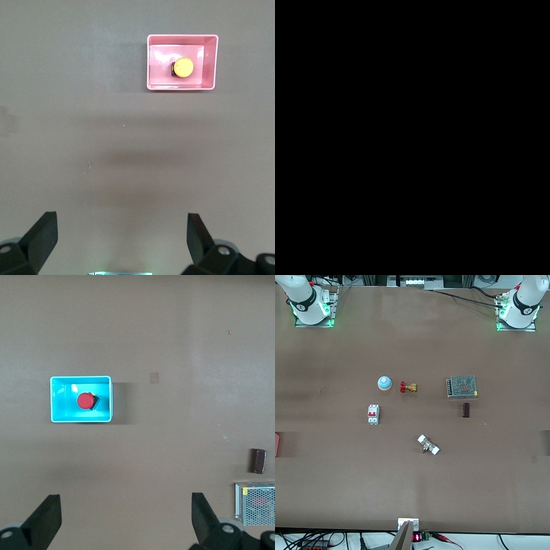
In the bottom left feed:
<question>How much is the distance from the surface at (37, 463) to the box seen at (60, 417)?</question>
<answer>About 153 mm</answer>
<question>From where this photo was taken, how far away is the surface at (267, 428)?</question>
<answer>About 574 mm</answer>
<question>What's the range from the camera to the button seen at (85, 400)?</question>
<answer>About 507 mm</answer>
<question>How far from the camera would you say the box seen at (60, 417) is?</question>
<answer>About 552 mm</answer>
